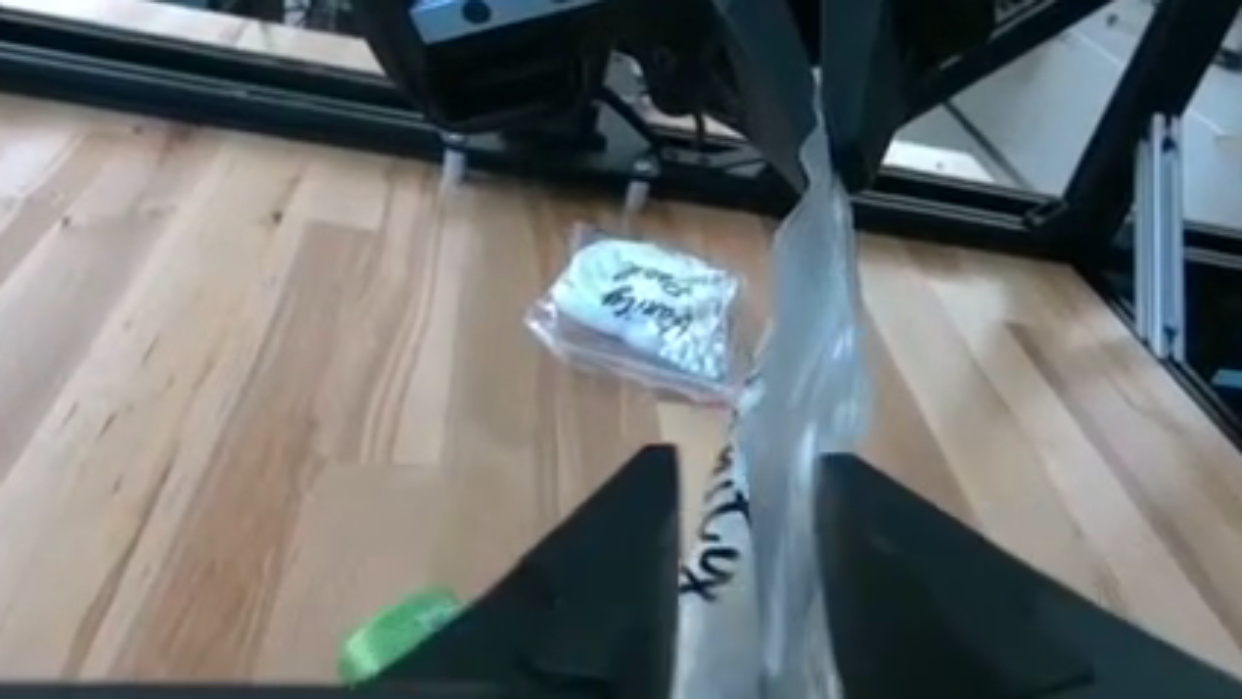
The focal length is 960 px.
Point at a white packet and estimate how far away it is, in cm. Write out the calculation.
Pixel: (632, 315)
Edges: (553, 287), (731, 338)
Size in the image = √((731 − 553)² + (338 − 287)²) = 185 px
True size ≈ 8.6 cm
Depth = focal length × true size ÷ size in the image = 960 × 8.6 ÷ 185 = 44.6 cm
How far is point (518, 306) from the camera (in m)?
0.451
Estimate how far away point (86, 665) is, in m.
0.257
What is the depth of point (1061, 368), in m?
0.523
